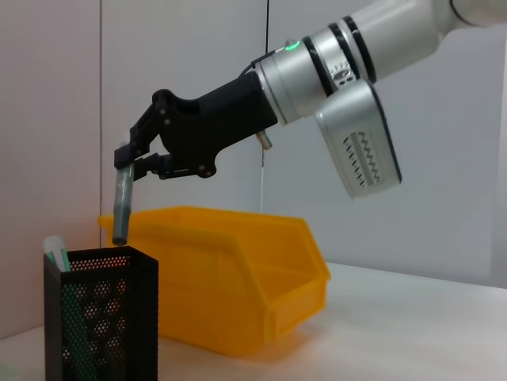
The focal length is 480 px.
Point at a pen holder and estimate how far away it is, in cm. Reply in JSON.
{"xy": [99, 318], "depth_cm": 34.5}
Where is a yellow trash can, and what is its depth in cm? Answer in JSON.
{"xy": [238, 271], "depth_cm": 42.4}
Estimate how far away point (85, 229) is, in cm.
55.8
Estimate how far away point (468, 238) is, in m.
0.755
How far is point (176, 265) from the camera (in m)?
0.467
